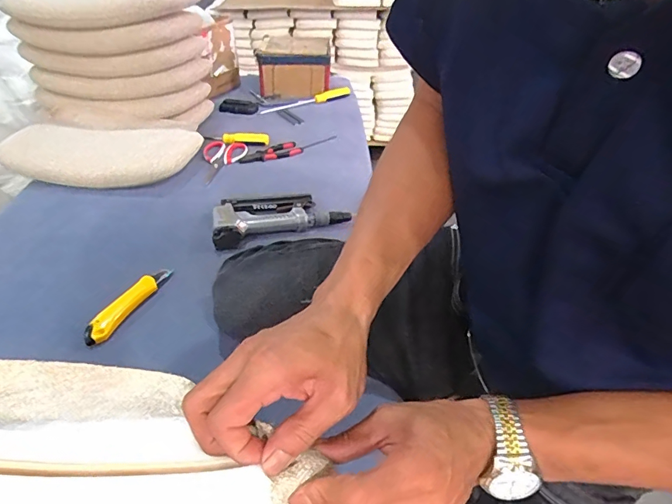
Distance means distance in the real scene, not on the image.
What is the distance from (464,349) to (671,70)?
36.6 centimetres

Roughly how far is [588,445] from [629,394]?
4.3 cm

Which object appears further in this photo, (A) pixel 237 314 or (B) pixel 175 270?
(B) pixel 175 270

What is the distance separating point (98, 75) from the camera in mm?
995

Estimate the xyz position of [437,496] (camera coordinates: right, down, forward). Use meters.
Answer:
(0.058, 0.141, 0.260)

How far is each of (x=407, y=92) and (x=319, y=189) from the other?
70.15 inches

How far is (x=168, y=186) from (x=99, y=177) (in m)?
0.134

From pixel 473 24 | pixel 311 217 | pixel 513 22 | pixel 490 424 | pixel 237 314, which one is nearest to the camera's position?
pixel 513 22

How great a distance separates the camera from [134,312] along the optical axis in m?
0.629

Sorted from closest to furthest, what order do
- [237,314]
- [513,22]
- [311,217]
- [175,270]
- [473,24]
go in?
[513,22] → [473,24] → [237,314] → [175,270] → [311,217]

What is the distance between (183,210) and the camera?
33.10 inches

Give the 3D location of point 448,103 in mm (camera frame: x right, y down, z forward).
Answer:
(80, -106, 322)

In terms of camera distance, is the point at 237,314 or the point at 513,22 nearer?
the point at 513,22

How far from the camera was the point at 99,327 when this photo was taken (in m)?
0.592

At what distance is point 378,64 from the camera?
2.262 metres

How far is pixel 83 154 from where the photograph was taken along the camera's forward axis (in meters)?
0.916

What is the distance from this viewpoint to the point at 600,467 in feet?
0.948

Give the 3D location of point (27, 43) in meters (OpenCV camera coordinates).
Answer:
(-0.698, -0.472, 0.937)

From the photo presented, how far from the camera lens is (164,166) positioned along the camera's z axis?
87.7 cm

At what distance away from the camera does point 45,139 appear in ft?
3.114

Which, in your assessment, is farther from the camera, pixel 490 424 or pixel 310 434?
pixel 490 424

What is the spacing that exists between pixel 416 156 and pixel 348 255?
0.102m

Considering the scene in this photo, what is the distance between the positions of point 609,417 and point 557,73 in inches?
8.46
